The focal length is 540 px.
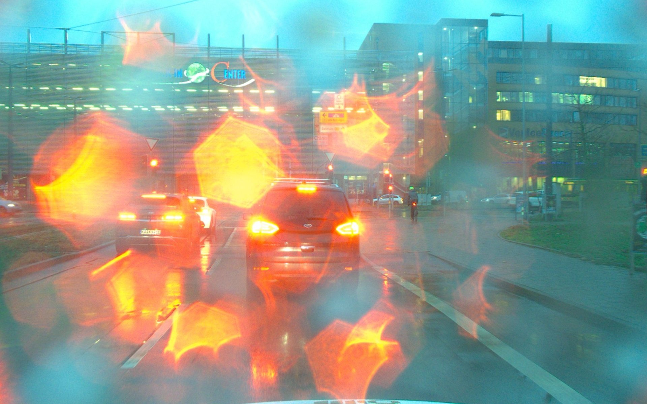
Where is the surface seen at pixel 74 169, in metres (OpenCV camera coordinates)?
(-31.11, -3.41, 66.46)

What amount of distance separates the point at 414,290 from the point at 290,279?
237 cm

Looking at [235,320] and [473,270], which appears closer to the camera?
[235,320]

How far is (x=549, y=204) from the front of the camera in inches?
1011

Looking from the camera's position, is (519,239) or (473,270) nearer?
(473,270)

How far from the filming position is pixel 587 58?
334 inches

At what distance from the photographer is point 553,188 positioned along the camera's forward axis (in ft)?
100

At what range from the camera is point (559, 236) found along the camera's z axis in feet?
57.5

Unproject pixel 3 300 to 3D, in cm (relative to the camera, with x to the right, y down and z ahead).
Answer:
(-476, 142, 797)

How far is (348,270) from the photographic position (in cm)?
812

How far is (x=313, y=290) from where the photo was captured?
799 cm

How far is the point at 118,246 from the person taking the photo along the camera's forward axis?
13.7 m

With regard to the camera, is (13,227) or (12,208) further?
(12,208)

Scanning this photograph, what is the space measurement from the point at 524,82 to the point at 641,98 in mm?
20800

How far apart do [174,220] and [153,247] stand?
2.75 feet

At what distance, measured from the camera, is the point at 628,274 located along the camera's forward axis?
984 cm

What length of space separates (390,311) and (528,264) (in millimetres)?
4848

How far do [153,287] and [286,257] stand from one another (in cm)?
706

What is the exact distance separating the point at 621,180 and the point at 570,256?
13.8 ft

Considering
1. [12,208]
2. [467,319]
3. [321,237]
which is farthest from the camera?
[12,208]

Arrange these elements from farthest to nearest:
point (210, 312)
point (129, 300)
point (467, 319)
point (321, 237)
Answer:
point (129, 300) > point (321, 237) > point (210, 312) > point (467, 319)

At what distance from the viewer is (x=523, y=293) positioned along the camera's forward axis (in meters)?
9.23

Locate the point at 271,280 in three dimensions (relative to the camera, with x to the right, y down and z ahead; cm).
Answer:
(-85, 114, 797)
